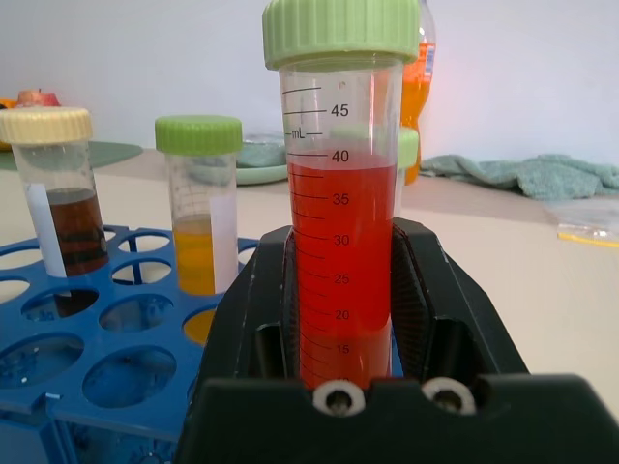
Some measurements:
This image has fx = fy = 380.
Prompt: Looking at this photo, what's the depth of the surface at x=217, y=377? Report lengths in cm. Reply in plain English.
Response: In this image, the depth of the surface at x=217, y=377 is roughly 6.7 cm.

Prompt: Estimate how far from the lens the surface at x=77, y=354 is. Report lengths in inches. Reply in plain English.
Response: The distance from the camera to the surface at x=77, y=354 is 5.5 in.

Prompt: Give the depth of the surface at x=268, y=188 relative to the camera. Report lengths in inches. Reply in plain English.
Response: The camera sees the surface at x=268, y=188 at a depth of 18.8 in.

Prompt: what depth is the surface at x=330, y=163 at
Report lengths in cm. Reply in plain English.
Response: The surface at x=330, y=163 is at a depth of 8.3 cm.

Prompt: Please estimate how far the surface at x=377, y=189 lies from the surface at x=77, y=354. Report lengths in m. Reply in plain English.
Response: The straight-line distance between the surface at x=377, y=189 and the surface at x=77, y=354 is 0.126 m.

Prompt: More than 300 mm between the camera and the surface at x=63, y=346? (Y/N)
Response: N

